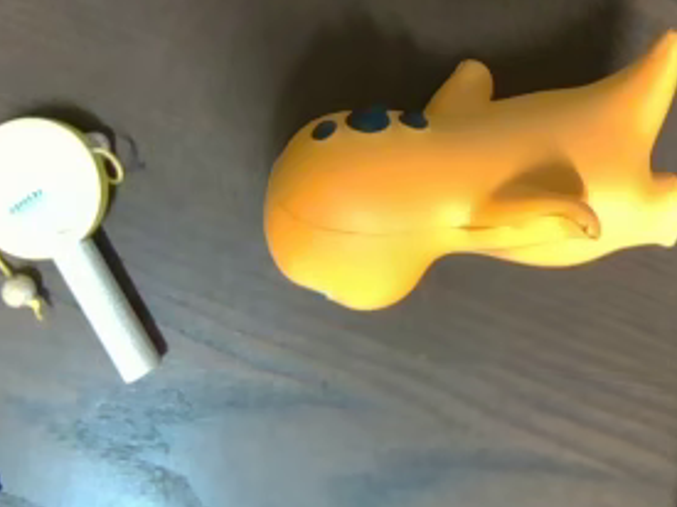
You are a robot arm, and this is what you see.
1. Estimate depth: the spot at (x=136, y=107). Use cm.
Maybe 30.0 cm.
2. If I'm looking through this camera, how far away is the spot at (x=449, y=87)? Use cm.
Depth: 29.3 cm.
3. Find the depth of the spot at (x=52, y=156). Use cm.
Estimated at 28.2 cm.
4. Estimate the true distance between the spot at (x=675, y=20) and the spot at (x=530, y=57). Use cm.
They're about 6.4 cm apart.
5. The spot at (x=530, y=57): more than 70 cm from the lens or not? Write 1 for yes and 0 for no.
0
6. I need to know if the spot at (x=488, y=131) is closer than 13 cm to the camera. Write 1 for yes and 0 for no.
0
